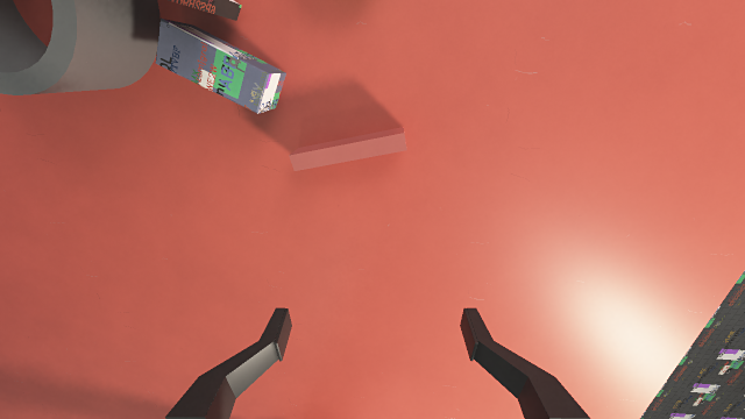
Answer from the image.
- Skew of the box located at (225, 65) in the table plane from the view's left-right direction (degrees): 26 deg
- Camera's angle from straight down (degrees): 26 deg
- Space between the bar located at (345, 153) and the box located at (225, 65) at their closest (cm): 2.7 centimetres
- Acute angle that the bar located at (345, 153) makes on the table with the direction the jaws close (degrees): 11 deg
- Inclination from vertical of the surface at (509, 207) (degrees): 90 deg
